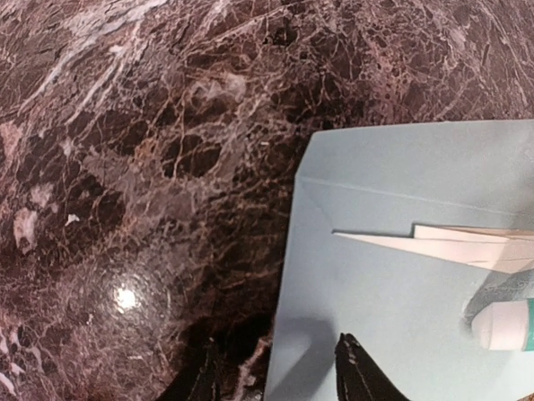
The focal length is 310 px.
1. how far the envelope seen at 478,176 from gripper fingers
Round it.
Around 11 cm
2. how do i move the hand so it points straight at the small white cap, left/right and up/down
Round it.
Right by 9 cm / down by 0 cm
